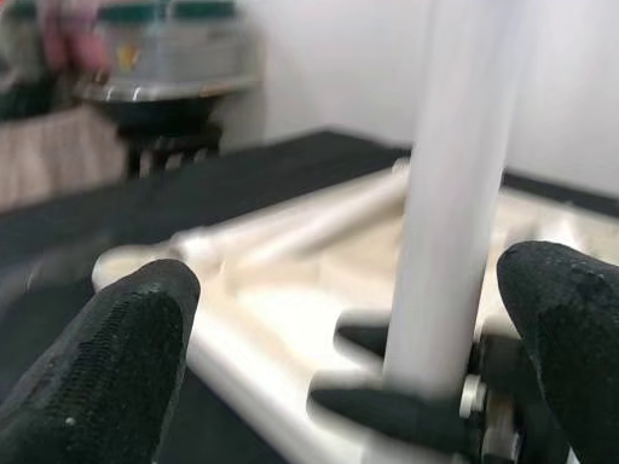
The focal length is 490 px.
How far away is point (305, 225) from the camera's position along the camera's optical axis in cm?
54.4

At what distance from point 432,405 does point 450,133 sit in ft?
0.32

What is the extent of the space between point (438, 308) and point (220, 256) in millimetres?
343

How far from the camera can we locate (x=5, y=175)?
1072 millimetres

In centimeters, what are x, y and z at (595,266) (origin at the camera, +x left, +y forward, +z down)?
(-4.7, 7.9, 0.6)

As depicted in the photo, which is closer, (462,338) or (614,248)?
(462,338)

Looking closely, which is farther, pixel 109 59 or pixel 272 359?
pixel 109 59

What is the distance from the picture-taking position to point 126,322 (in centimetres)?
7.4

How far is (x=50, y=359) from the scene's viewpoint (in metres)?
0.07

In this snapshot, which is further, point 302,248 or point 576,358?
point 302,248

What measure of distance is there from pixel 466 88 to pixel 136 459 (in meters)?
0.14

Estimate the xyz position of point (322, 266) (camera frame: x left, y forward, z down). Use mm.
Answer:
(-13, 496, 34)

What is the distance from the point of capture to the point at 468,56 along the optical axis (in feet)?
0.50

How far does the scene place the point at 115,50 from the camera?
3.173 feet

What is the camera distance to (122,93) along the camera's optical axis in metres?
0.95

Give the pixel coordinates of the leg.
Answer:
(460, 144)

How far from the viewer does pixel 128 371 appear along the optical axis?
0.07 metres

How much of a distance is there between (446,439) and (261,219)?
39.2 cm
